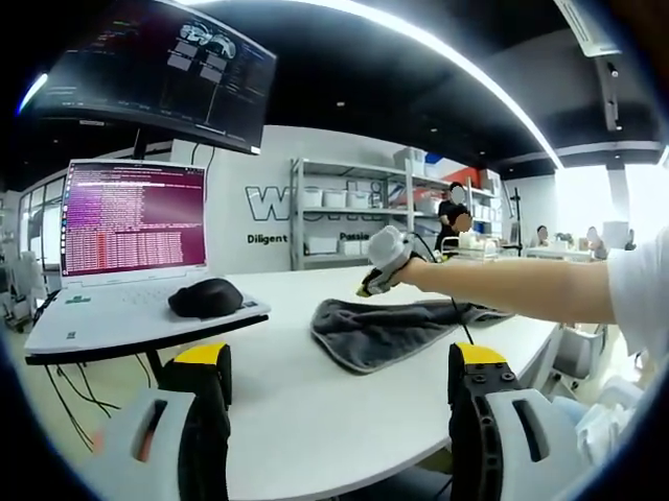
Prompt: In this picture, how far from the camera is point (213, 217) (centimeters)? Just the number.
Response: 250

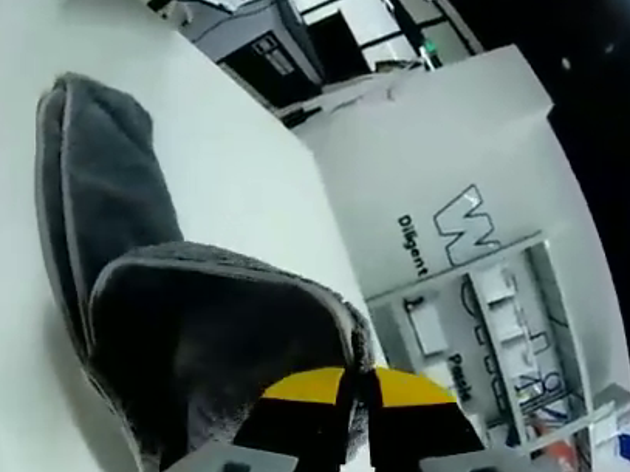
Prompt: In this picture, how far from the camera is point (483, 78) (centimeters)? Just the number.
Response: 236

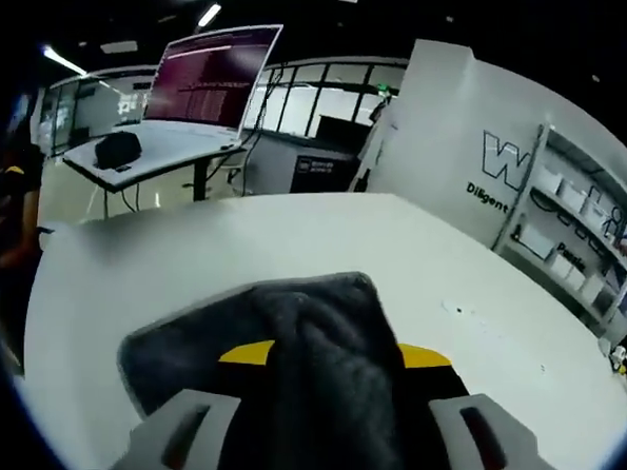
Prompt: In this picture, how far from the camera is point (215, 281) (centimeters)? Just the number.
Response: 25

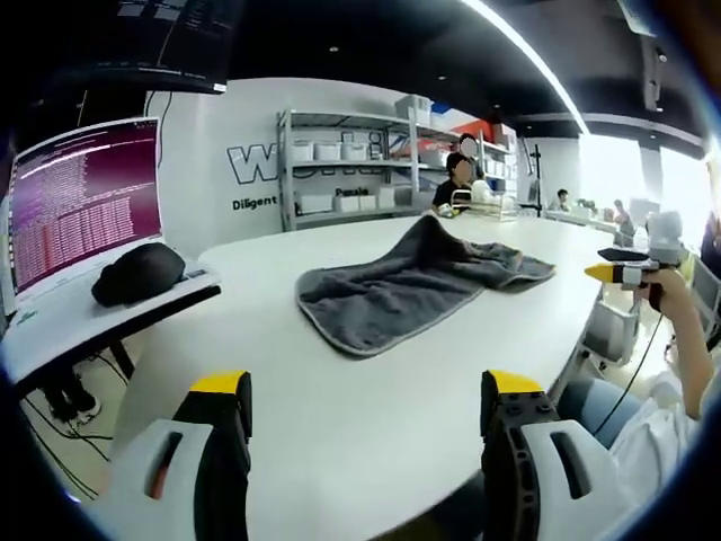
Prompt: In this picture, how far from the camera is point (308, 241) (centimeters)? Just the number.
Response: 89

